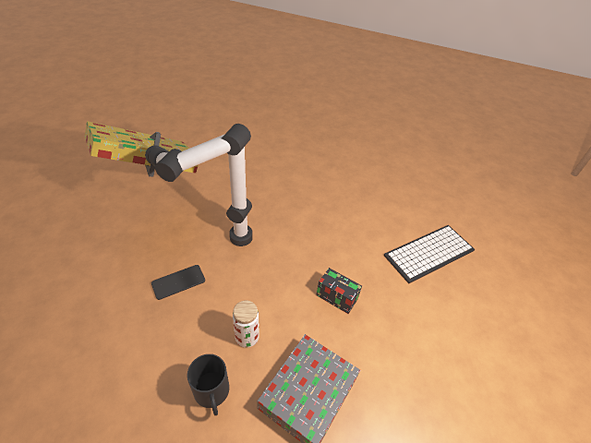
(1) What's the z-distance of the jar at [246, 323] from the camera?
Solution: around 0.951 m
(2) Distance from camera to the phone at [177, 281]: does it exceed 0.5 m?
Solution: yes
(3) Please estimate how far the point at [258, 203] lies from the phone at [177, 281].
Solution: around 0.430 m
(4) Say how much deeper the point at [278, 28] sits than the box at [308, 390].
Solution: around 1.719 m
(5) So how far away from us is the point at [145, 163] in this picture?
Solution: around 1.168 m
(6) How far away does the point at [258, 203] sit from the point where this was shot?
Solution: around 1.439 m
